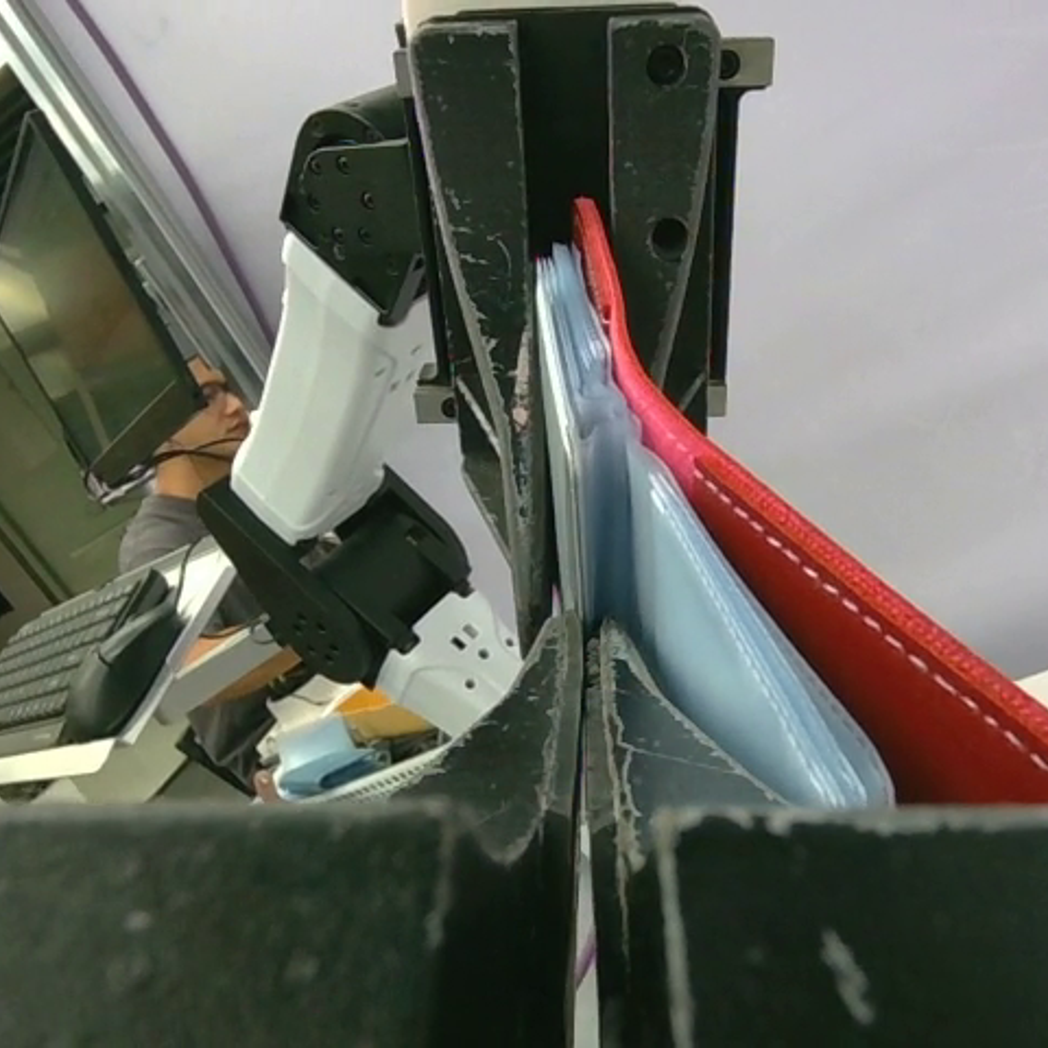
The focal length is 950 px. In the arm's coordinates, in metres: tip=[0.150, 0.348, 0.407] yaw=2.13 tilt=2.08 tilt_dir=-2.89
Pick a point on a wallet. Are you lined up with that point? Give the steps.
Wallet: pixel (856, 634)
Going straight down, the gripper lands: below the image
Gap right in the image ≈ 0.036 m
Gap up in the image ≈ -0.033 m (as if seen from straight overhead; perspective puts the point's pixel above the landing spot)
Image right, in the arm's axes = (cos(yaw), sin(yaw)) = (cos(2.13), sin(2.13)) = (-0.531, 0.848)
Image up, in the arm's axes = (-sin(yaw), cos(yaw)) = (-0.848, -0.531)
Move = gap right · image right + gap up · image up = 0.036 · (-0.531, 0.848) + (-0.033) · (-0.848, -0.531) = (0.009, 0.048) m
Target = tip + move = (0.150, 0.348) + (0.009, 0.048) = (0.159, 0.396) m
Length of the move = √(0.009² + 0.048²) = 0.049 m
Lined up (within 0.02 m)? 0.049 ≥ 0.02, so no
